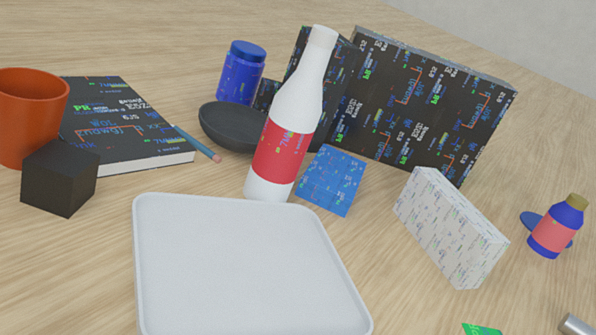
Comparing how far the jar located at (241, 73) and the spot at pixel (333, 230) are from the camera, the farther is the jar located at (241, 73).
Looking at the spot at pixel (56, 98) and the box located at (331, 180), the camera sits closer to the spot at pixel (56, 98).
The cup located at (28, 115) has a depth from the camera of 18.6 inches.
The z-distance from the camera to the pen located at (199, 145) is 26.2 inches.
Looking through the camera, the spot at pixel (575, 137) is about 60.3 inches away.
